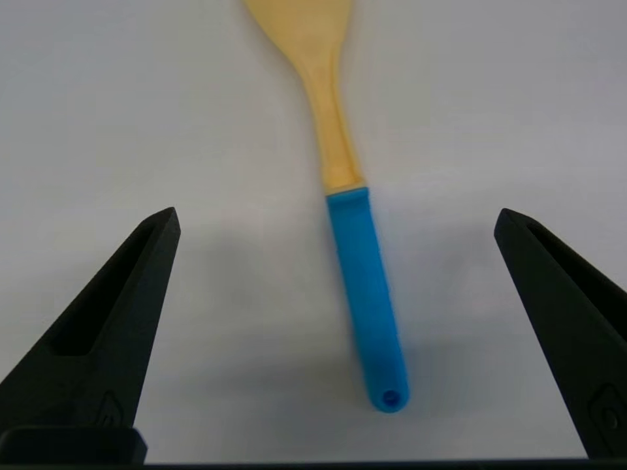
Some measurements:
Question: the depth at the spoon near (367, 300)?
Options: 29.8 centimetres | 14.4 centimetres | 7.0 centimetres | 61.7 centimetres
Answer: 14.4 centimetres

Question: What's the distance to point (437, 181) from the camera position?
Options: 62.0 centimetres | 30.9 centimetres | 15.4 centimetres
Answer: 15.4 centimetres

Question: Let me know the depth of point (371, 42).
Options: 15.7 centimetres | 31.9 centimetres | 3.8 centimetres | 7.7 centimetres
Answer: 15.7 centimetres

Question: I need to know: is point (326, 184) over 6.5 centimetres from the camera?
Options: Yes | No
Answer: Yes

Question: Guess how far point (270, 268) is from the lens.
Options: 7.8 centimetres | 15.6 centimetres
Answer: 15.6 centimetres

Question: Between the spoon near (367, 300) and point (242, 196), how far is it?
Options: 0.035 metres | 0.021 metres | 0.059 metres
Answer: 0.059 metres

